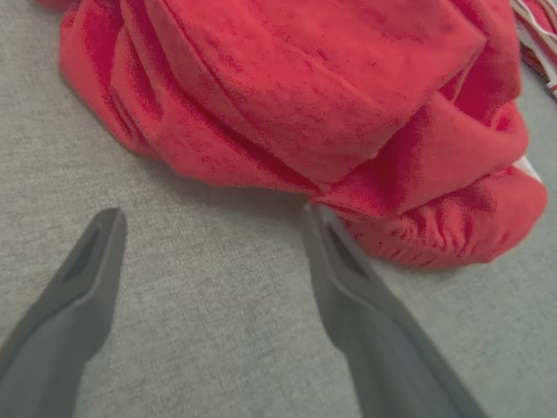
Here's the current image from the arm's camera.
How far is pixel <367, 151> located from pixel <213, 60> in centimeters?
About 4.8 cm.
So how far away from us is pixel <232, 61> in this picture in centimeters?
About 11.2 cm.
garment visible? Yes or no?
Yes.
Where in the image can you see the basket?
No basket in this image.
